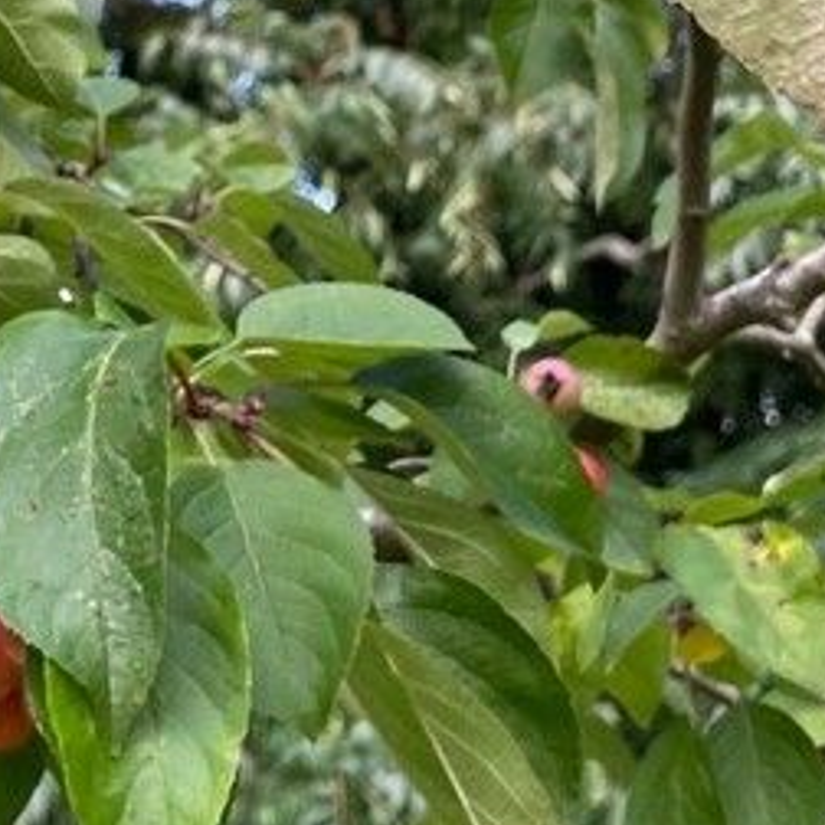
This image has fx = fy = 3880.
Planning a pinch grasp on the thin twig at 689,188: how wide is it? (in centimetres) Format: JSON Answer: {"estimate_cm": 0.8}
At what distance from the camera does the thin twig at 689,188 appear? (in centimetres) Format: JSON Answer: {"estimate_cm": 82.8}
